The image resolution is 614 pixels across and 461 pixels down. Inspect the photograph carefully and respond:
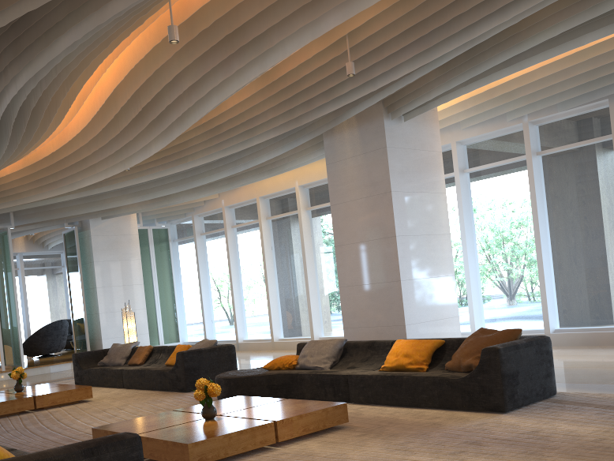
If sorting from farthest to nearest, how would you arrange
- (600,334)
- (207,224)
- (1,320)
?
(207,224)
(1,320)
(600,334)

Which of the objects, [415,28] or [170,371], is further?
[170,371]

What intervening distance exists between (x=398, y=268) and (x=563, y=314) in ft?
9.79

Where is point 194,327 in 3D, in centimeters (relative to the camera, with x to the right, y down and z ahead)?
(-300, 260, 1861)

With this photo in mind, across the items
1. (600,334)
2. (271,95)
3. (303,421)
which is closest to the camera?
(303,421)

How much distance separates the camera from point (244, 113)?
10.2 metres

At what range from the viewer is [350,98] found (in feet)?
28.9

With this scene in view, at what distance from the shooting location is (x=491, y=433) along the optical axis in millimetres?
5121

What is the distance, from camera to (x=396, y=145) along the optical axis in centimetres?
1000

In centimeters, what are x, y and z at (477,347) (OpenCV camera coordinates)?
(162, 111, 653)

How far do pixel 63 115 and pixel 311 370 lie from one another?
495 cm

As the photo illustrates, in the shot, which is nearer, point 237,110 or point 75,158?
point 237,110

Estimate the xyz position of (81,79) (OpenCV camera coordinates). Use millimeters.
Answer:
(-2668, -1778, 8560)

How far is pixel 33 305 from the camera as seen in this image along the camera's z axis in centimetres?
2342

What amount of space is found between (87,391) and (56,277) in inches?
604

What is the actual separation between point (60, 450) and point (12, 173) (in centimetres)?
1088

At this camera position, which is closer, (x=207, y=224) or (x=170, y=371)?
(x=170, y=371)

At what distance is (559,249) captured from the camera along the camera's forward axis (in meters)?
10.8

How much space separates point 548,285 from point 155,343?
10.9 metres

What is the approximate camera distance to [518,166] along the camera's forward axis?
1129 cm

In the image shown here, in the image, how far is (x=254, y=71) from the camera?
24.5 ft

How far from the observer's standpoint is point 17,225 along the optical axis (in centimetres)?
1663

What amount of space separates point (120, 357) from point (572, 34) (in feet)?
28.5
